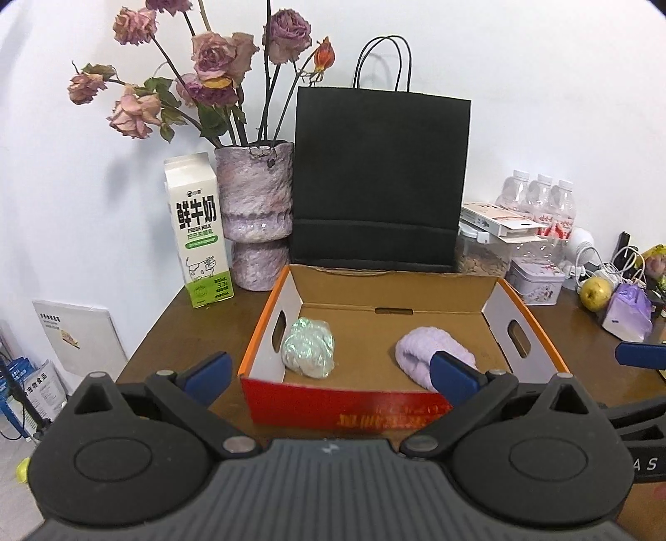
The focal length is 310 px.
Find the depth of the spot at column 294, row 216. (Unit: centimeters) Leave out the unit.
45.9
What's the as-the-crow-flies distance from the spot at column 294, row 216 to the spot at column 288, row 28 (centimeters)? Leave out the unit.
27.2
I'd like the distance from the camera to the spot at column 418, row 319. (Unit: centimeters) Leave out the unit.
45.2
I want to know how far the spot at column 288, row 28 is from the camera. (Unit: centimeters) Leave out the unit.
26.9
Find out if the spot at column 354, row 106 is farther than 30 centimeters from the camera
yes
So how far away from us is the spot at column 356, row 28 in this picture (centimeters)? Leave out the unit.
40.6
